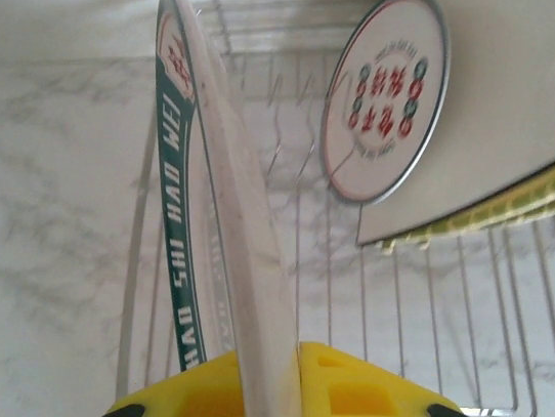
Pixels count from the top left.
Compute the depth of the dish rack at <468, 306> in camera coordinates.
Around 37.0 cm.
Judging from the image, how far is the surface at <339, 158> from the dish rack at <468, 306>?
Around 18.5 cm.
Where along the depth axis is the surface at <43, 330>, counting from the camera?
Around 40.5 cm.
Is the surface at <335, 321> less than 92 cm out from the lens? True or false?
True.
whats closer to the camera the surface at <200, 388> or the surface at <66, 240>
The surface at <200, 388>.
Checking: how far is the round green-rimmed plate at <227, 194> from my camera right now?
Around 6.8 cm.
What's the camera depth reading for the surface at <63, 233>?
Around 43.8 cm.
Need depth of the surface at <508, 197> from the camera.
Around 26.1 cm.
